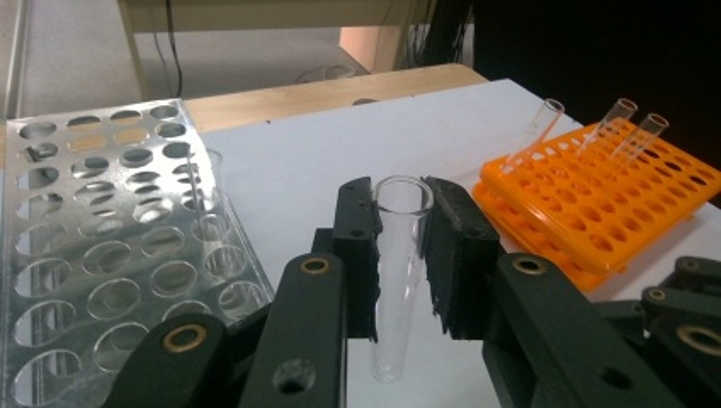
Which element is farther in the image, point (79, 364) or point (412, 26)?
point (412, 26)

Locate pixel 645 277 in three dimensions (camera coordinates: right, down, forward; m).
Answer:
(0.246, 0.064, 0.315)

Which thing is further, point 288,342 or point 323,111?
point 323,111

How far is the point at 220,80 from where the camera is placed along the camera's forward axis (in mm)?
1727

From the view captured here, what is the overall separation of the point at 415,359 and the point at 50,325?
188mm

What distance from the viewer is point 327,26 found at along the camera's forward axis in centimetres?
153.8

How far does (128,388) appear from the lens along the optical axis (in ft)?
0.16

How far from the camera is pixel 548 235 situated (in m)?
0.28

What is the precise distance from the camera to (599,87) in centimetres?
101.8

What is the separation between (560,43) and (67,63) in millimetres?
2045

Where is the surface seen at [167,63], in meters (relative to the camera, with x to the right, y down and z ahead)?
(-0.865, -0.630, 1.645)

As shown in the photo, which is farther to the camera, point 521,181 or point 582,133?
point 582,133

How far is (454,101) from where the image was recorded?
496 millimetres

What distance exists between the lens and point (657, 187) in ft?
1.07

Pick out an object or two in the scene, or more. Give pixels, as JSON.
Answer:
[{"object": "clear empty test tube", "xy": [390, 339]}]

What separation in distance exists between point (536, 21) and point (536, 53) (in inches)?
3.77

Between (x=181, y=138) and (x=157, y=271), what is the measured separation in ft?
0.34

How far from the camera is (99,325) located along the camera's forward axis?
0.15 m
